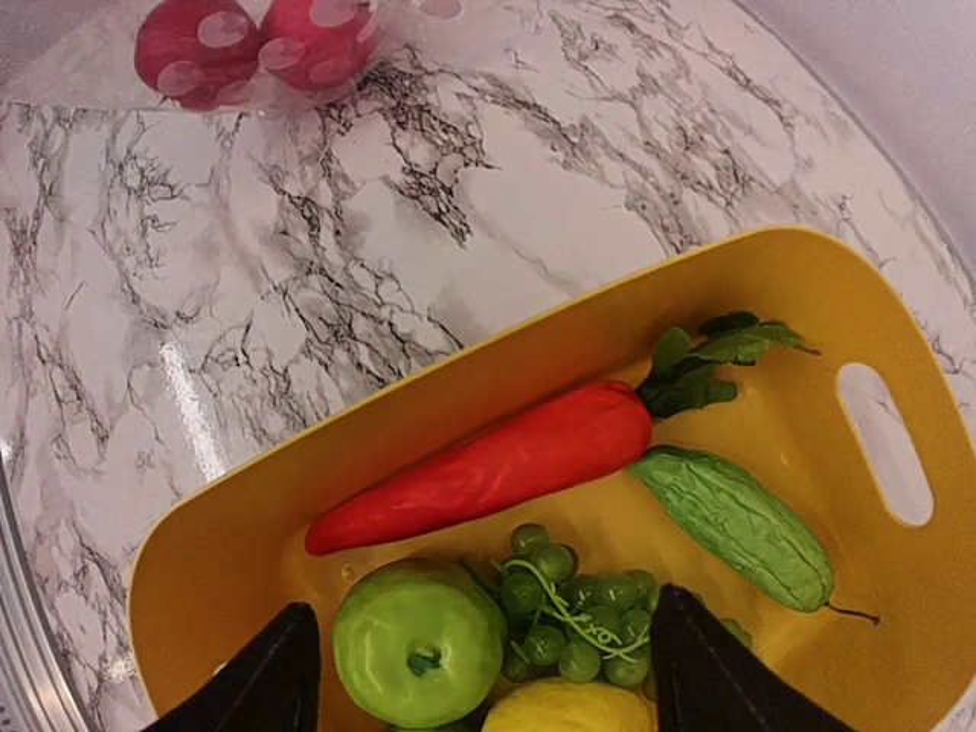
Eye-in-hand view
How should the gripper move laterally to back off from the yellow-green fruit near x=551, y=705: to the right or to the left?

left

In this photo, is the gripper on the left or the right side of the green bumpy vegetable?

left

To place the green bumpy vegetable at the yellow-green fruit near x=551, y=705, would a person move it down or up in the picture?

down

